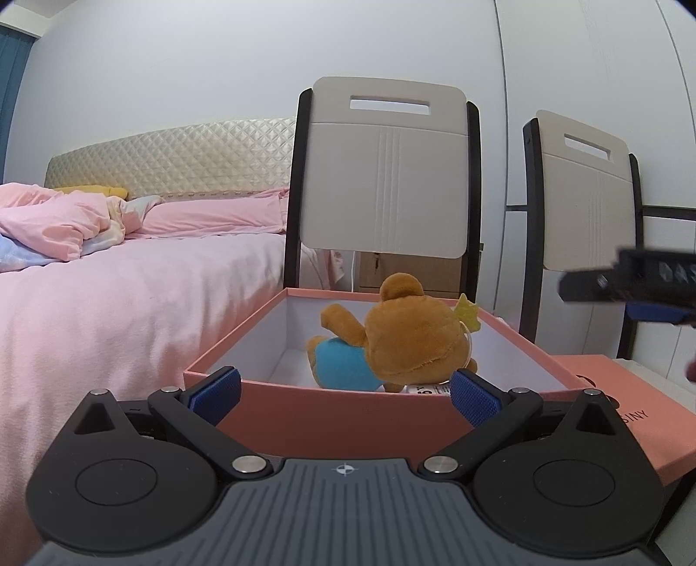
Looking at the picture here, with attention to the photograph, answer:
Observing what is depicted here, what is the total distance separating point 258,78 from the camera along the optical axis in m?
1.303

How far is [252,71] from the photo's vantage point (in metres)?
1.297

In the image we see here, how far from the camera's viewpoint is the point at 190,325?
10.73 inches

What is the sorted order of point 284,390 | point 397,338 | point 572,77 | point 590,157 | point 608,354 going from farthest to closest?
1. point 572,77
2. point 608,354
3. point 590,157
4. point 397,338
5. point 284,390

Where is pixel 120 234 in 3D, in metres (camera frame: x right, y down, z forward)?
(-0.640, -0.166, 0.765)

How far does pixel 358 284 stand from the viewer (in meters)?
1.063

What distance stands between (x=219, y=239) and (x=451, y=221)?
0.479m

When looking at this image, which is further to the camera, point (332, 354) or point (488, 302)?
point (488, 302)

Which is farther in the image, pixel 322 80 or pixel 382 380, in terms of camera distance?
pixel 322 80

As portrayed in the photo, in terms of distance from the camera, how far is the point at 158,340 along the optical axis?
8.81 inches

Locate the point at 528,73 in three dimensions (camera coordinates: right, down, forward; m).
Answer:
(0.810, -0.959, 1.022)

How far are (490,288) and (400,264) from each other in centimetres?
71.3

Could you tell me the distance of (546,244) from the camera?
54.2 centimetres

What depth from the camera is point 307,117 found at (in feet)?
1.798

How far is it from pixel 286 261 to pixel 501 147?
1.326 meters

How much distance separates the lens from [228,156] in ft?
4.254

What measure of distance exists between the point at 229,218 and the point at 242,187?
40.3 cm

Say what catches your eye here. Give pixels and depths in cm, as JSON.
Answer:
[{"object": "brown plush bear", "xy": [409, 340], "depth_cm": 31.9}, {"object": "pink bed", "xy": [109, 304], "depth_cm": 21.0}, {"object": "open salmon-pink box", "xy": [340, 413], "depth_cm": 20.1}]
